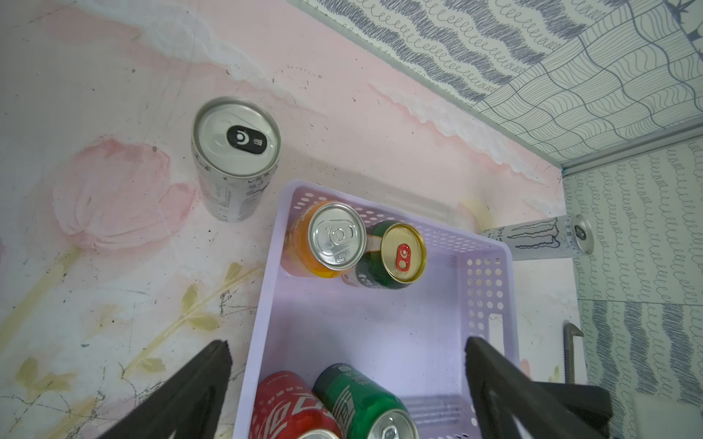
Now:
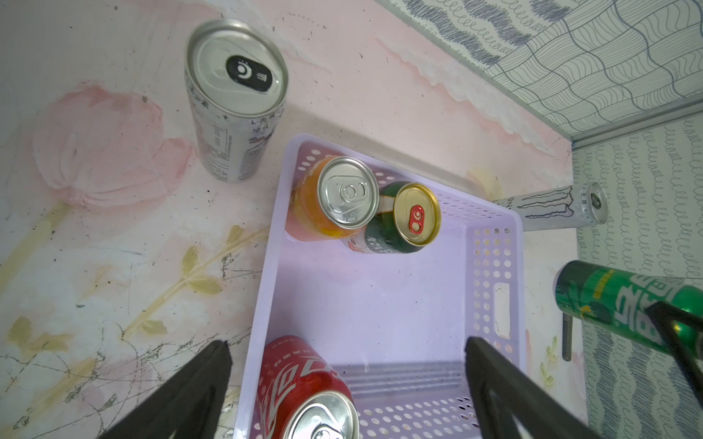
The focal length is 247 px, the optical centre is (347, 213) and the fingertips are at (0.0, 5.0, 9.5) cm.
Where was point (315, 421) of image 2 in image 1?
out of view
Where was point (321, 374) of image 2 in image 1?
[312, 412]
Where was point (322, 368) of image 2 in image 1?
[313, 406]
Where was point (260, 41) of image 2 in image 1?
[257, 110]
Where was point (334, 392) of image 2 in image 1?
[325, 431]
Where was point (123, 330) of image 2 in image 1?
[123, 368]
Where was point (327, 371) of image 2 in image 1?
[318, 409]
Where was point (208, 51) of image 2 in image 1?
[212, 123]
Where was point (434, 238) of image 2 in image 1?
[420, 274]
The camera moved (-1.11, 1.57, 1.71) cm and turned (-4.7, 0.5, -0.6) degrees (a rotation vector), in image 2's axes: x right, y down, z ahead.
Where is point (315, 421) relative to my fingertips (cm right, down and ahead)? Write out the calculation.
Same point in image 1: out of view, so can't triangulate
Depth ≈ 16.1 cm
Right of the camera ≈ -2.1 cm
Down from the camera ≈ 12.7 cm
Offset = (right, down, depth) − fingertips = (-2.1, 12.7, 16.1) − (0.0, 5.0, 9.5) = (-2.1, 7.7, 6.6) cm
Would closing now pinch that exact spot? no
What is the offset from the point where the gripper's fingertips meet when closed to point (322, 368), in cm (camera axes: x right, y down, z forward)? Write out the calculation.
Same point in image 1: (313, 406)
Lens distortion: small
With the camera's turn undone = (313, 406) rotated by (4.7, -0.5, 0.6) degrees = (311, 375)
Disparity in x = 311 − 322 = -11 px
Pixels from centre = 311 − 347 = -36 px
Depth = (focal length × move right − pixels from centre × move ahead) ÷ disparity = (247 × (-1.11) − (-36) × 1.71) ÷ (-11) = (-274.17 − (-61.56)) ÷ (-11) = -212.61 ÷ (-11) = 19.3 cm
Right of the camera ≈ -1.9 cm
Down from the camera ≈ 11.4 cm
Offset = (right, down, depth) − fingertips = (-1.9, 11.4, 19.3) − (0.0, 5.0, 9.5) = (-1.9, 6.4, 9.8) cm
Would closing now pinch that exact spot? no
